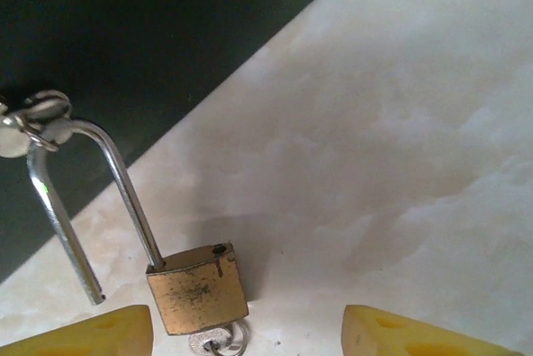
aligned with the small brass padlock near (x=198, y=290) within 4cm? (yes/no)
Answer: Yes.
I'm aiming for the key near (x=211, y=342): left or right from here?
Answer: Pretty sure it's left.
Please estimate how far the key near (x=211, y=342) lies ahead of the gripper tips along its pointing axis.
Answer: Something like 2.7cm.
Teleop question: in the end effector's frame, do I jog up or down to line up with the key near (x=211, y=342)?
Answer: Move the gripper down.
